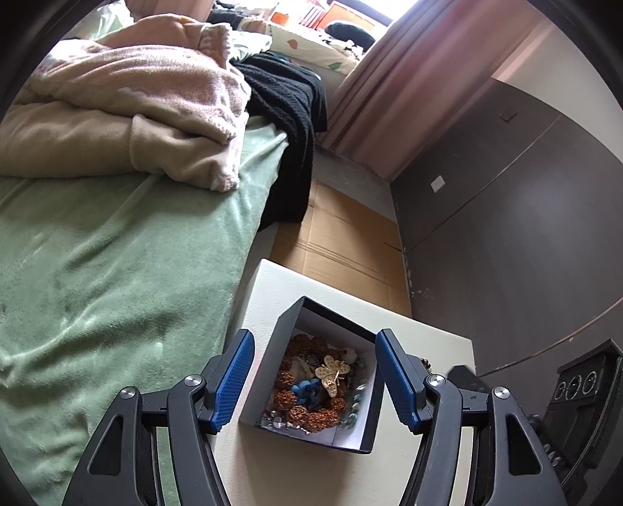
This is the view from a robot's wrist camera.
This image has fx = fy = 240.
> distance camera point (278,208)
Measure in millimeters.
Maybe 809 mm.
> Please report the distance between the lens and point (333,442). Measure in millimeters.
Approximately 196 mm.
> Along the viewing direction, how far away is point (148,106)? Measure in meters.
Around 0.191 m.
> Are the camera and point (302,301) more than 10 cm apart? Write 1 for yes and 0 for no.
1
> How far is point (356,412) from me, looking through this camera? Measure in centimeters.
Looks like 19.8 cm.
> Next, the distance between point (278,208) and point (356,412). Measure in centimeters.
72.3 cm
